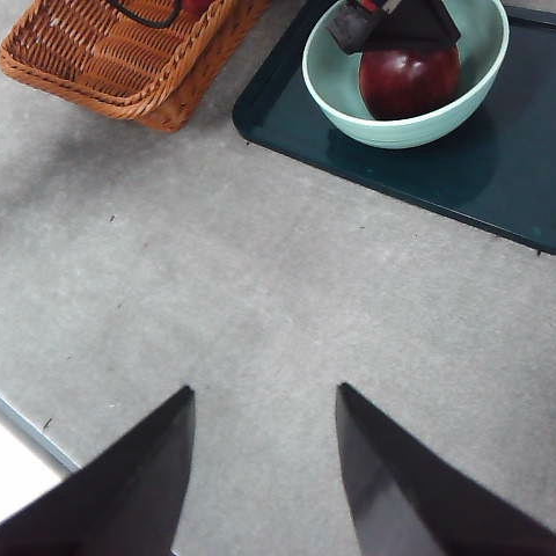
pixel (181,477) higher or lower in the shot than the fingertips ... lower
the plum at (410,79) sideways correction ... 88 millimeters to the right
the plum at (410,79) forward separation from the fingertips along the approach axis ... 232 millimeters
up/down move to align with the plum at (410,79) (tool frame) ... 69 millimeters up
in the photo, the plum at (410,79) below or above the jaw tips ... above
